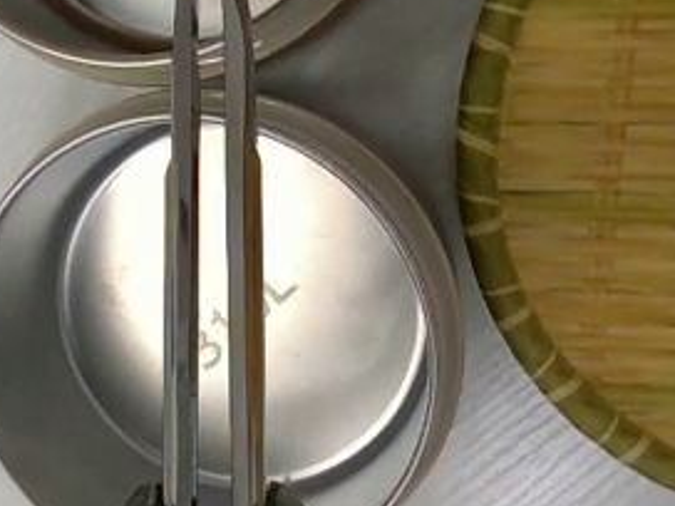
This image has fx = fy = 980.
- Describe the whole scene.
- Two long, thin metal gripper fingers extend over a round, shiny metal container seen from above, with part of another round metal container at the top left. On the right is part of a round yellowish woven item with a green wrapped rim. They all rest on a grey surface with a faint wood-like grain.
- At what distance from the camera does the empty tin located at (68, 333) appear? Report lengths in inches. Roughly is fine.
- 10 inches
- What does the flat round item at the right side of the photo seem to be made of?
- Woven bamboo or a similar plant material
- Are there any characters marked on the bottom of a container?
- Yes, there are
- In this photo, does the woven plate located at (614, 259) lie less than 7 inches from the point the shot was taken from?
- no
